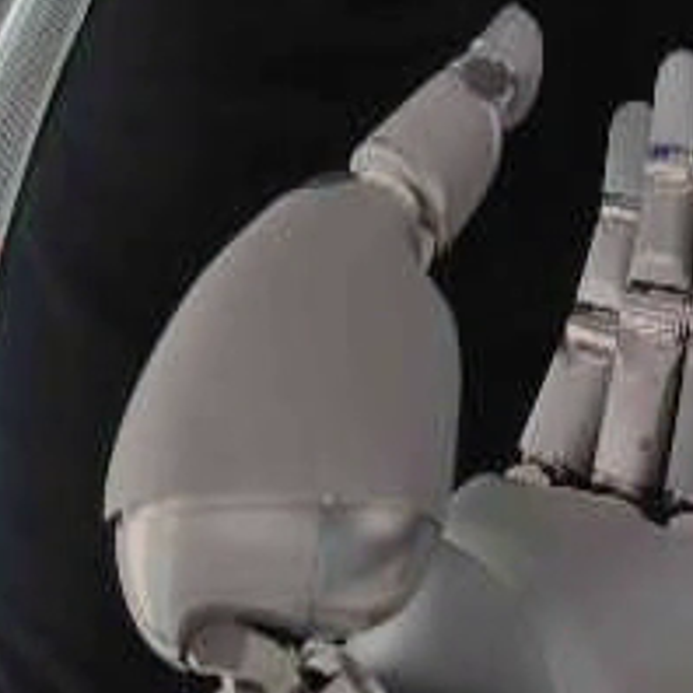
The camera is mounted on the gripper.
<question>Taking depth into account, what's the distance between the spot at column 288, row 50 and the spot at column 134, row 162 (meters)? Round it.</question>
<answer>0.40</answer>
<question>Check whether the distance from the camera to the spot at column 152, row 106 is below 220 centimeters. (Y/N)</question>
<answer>Y</answer>
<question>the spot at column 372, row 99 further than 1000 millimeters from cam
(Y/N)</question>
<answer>N</answer>
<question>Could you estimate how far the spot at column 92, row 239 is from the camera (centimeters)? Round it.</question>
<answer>101</answer>
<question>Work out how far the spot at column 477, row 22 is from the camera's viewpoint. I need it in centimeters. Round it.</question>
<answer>71</answer>
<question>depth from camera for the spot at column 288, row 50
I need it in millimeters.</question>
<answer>885</answer>
